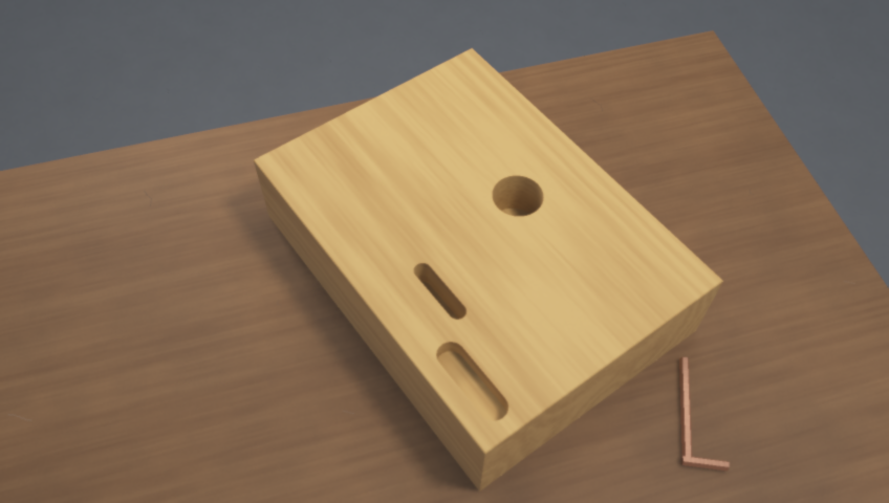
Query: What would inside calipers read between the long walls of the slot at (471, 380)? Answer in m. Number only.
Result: 0.014
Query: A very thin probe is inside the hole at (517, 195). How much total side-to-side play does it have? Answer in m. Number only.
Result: 0.028
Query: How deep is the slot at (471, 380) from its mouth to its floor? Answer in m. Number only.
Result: 0.010
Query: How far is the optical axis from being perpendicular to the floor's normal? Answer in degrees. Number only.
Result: 56
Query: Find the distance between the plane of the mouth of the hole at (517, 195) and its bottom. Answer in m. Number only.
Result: 0.030
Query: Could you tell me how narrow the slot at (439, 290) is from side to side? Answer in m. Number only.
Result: 0.009
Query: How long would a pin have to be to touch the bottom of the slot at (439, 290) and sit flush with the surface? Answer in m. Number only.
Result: 0.018
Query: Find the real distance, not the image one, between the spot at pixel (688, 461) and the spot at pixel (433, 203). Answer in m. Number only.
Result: 0.184
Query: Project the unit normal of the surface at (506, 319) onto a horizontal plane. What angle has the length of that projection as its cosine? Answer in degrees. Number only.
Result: 90
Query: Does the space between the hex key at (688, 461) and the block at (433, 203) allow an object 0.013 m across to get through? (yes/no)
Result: no
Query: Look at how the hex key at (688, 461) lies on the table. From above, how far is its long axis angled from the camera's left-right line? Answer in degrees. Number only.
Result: 82
